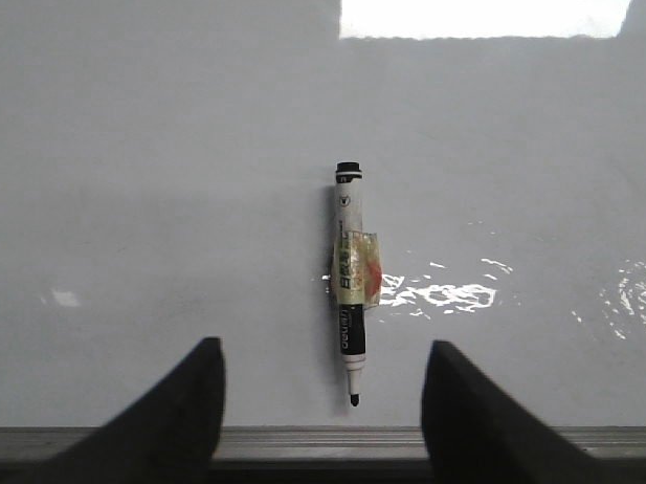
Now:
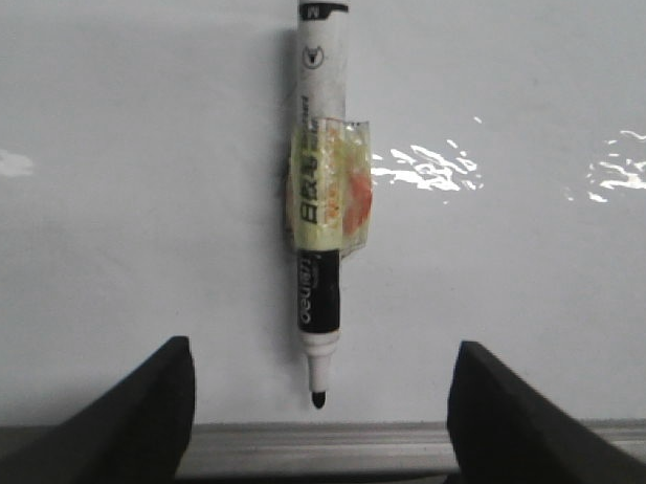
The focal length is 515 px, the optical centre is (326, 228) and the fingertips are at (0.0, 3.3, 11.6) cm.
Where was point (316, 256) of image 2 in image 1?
[351, 307]
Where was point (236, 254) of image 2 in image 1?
[301, 314]
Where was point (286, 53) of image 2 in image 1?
[329, 198]
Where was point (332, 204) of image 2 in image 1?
[358, 277]
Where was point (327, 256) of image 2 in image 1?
[356, 307]
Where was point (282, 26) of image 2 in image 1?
[327, 185]
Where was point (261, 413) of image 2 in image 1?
[317, 419]
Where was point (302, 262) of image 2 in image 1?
[342, 311]
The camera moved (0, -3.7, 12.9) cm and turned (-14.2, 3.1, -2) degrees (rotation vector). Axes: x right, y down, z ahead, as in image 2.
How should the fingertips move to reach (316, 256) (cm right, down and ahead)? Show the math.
Match in image 1: (351, 307)
Lens distortion: small
Without the rotation = (351, 307) rotated by (14.2, -3.1, 2) degrees = (322, 179)
Shift in y = 179 - 256 = -77 px
Pixels from centre = 179 - 228 = -49 px
Depth = (focal length * move down - pixels from centre * move ahead) / shift = (515 * (-3.7) - (-49) * 12.9) / (-77) = (-1905.5 - (-632.1)) / (-77) = -1273.4 / (-77) = 16.5 cm
Right of the camera = (x - centre x) * depth / focal length = (316 - 326) * 16.5 / 515 = -0.3 cm
Down from the camera = (y - centre y) * depth / focal length = (256 - 228) * 16.5 / 515 = 0.9 cm
Offset = (right, down, depth) - fingertips = (-0.3, 0.9, 16.5) - (0.0, 3.3, 11.6) = (-0.3, -2.4, 4.9) cm
Is that point where the fingertips would close? no
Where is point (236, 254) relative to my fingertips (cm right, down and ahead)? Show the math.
Match in image 1: (301, 314)
Lens distortion: small
Without the rotation = (301, 314) rotated by (14.2, -3.1, 2) degrees = (272, 184)
Shift in y = 184 - 254 = -70 px
Pixels from centre = 184 - 228 = -44 px
Depth = (focal length * move down - pixels from centre * move ahead) / shift = (515 * (-3.7) - (-44) * 12.9) / (-70) = (-1905.5 - (-567.6)) / (-70) = -1337.9 / (-70) = 19.1 cm
Right of the camera = (x - centre x) * depth / focal length = (236 - 326) * 19.1 / 515 = -3.3 cm
Down from the camera = (y - centre y) * depth / focal length = (254 - 228) * 19.1 / 515 = 1.0 cm
Offset = (right, down, depth) - fingertips = (-3.3, 1.0, 19.1) - (0.0, 3.3, 11.6) = (-3.3, -2.3, 7.5) cm
Is that point where the fingertips would close? no
